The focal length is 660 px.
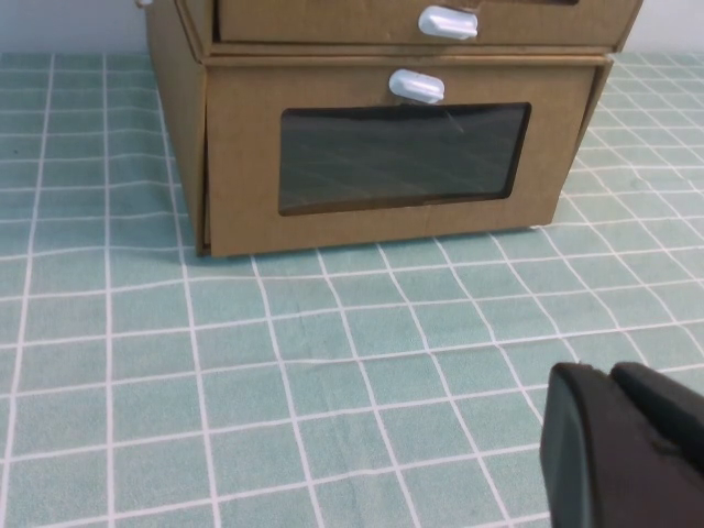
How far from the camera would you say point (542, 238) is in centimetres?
52.7

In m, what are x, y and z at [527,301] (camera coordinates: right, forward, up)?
(0.128, 0.467, -0.020)

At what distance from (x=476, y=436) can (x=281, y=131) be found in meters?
0.21

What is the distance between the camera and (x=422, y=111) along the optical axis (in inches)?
17.21

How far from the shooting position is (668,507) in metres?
0.07

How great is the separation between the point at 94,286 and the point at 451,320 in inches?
9.04

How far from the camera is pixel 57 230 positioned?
0.45m

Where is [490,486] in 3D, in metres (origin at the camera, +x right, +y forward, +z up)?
(0.076, 0.352, -0.113)

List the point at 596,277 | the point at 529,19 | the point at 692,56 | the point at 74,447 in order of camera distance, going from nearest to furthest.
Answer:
1. the point at 74,447
2. the point at 529,19
3. the point at 596,277
4. the point at 692,56

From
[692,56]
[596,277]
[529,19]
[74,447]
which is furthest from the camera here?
[692,56]

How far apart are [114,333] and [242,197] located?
0.11 m

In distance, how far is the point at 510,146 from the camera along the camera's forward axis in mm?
474

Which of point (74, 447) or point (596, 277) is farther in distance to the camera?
point (596, 277)

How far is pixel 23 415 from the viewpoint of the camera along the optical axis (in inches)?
13.57

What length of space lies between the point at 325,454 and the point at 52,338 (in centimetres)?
17.0

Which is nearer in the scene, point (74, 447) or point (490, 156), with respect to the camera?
point (74, 447)

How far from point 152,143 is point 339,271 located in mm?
203

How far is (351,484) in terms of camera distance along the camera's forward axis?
0.34 metres

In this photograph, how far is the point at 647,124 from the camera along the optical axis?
2.324 ft

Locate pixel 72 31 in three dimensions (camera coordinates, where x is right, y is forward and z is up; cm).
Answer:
(-26.0, 64.1, 23.1)

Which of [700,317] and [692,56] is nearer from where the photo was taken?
[700,317]

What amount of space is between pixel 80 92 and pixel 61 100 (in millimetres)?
21

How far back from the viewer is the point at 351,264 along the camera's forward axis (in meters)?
0.47
